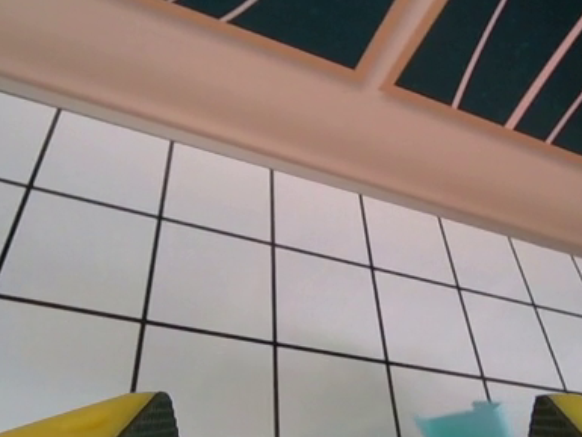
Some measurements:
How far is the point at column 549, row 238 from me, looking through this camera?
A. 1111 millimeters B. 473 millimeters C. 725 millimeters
C. 725 millimeters
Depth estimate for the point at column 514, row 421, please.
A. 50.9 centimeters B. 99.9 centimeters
A. 50.9 centimeters
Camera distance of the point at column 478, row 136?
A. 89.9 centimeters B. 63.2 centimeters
B. 63.2 centimeters
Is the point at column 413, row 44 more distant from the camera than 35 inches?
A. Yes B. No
B. No
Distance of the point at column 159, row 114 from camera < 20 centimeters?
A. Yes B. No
B. No
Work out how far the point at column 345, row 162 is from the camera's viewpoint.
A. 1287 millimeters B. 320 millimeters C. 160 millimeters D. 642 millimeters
D. 642 millimeters
